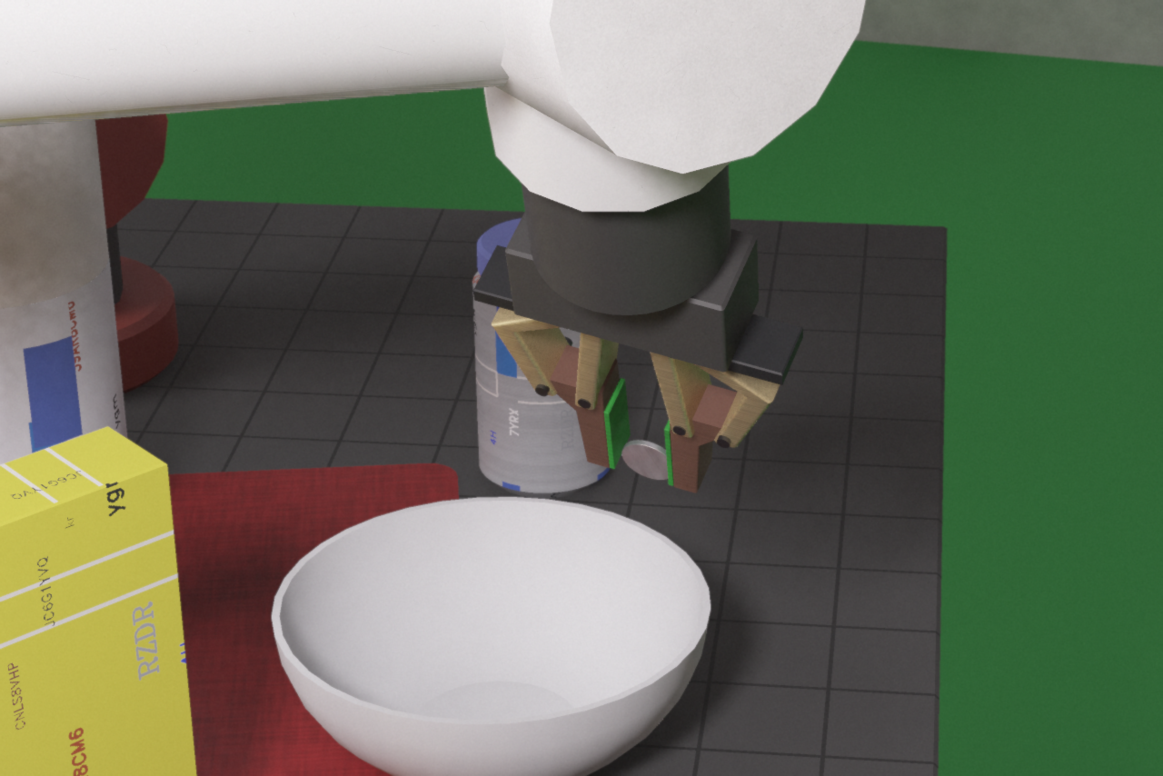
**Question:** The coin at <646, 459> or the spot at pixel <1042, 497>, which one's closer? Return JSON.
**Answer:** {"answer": "coin at <646, 459>"}

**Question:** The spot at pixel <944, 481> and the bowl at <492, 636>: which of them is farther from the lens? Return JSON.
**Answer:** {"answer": "spot at pixel <944, 481>"}

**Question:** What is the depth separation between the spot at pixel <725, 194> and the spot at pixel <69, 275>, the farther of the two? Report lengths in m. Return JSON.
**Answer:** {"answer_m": 0.290}

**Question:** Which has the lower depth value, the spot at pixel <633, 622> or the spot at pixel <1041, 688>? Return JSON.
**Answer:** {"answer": "spot at pixel <633, 622>"}

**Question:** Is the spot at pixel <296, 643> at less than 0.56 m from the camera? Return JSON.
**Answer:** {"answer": false}

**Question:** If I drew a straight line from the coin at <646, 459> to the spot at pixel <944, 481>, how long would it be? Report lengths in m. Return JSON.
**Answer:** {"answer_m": 2.307}

